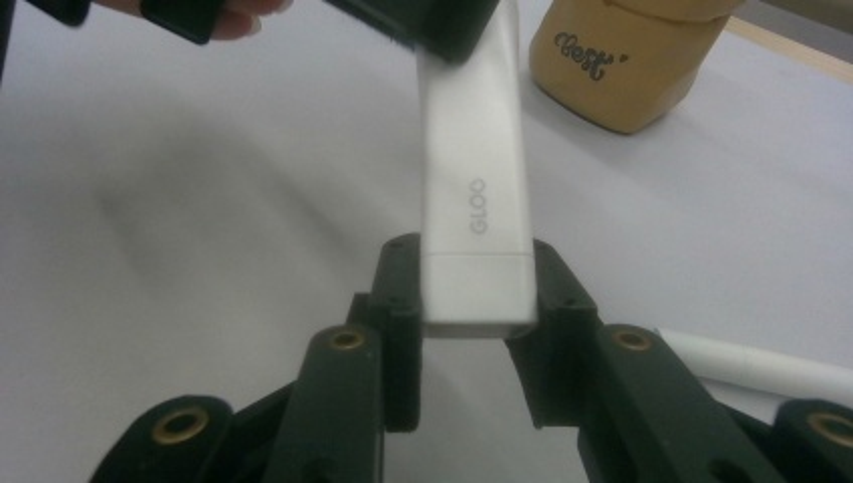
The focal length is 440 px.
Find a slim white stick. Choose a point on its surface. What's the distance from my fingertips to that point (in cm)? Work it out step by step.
Where the fingertips would meet: pixel (460, 267), depth ≈ 11.2 cm
Slim white stick: pixel (729, 363), depth ≈ 13.5 cm
Forward = object depth − fingertip depth = 13.5 − 11.2 = 2.3 cm
Right of the fingertips ≈ 8.6 cm
Down from the fingertips ≈ 3.1 cm
Straight-line distance = √(forward² + right² + down²) = √(2.3² + 8.6² + 3.1²) = 9.4 cm
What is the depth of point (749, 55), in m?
0.294
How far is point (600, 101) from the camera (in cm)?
21.5
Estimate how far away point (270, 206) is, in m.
0.178
